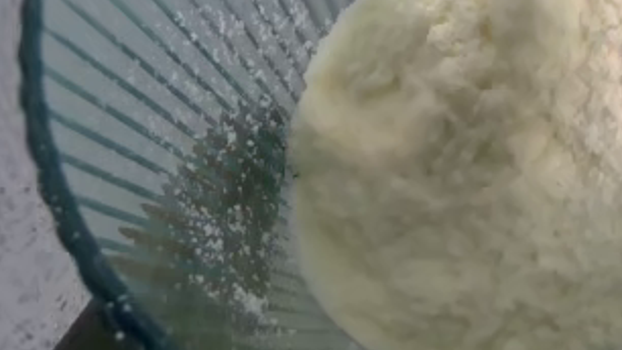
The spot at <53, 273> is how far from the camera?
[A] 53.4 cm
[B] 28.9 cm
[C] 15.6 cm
[B]
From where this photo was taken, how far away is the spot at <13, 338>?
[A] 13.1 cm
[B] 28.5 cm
[B]
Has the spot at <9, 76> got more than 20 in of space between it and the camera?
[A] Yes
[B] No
[B]
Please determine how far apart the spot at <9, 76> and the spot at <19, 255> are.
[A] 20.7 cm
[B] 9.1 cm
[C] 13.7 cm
[B]
